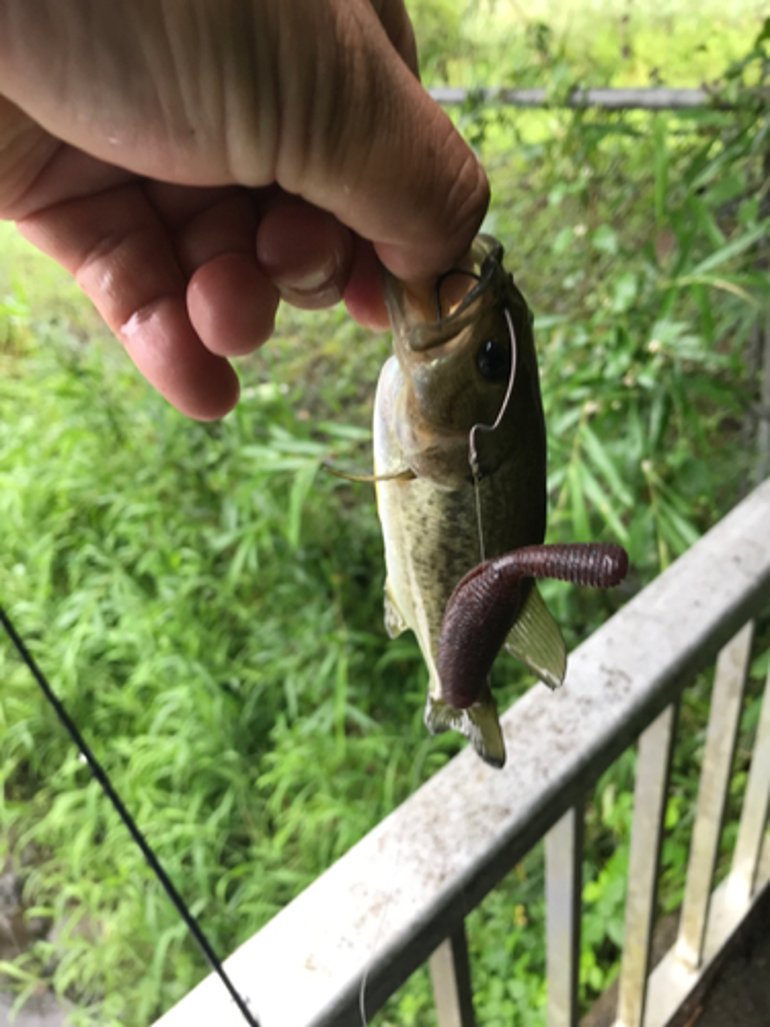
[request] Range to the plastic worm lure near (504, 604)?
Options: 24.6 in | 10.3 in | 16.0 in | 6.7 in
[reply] 6.7 in
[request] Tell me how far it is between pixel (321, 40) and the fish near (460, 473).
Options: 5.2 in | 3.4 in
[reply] 3.4 in
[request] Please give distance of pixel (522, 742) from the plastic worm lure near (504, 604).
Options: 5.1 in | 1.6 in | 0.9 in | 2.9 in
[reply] 5.1 in
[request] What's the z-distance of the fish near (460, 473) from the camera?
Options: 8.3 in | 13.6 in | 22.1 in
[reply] 8.3 in
